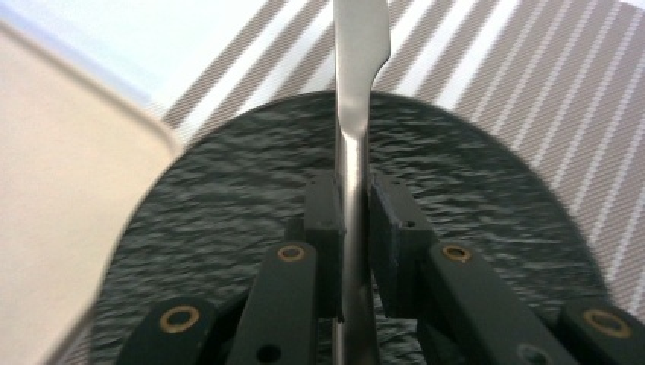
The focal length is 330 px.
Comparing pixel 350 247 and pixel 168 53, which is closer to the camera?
pixel 350 247

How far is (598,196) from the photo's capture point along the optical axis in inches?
6.48

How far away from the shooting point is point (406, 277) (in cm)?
7.4

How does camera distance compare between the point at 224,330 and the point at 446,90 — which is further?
the point at 446,90

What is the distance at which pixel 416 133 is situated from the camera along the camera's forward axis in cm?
15.7

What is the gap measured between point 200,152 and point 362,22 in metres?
0.093

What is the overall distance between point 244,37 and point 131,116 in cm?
8.1

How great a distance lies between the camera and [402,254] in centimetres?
7.4

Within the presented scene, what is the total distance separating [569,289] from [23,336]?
0.800ft

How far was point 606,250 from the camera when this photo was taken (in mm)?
157

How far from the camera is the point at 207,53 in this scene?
201mm

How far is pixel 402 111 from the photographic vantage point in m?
0.158

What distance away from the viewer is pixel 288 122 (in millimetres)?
161

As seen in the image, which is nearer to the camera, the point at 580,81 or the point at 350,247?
the point at 350,247

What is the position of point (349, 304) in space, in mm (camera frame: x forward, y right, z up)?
(86, 7, -32)

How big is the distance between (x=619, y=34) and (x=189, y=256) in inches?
10.48

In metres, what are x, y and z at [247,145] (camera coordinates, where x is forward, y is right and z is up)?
(0.159, -0.036, 0.018)
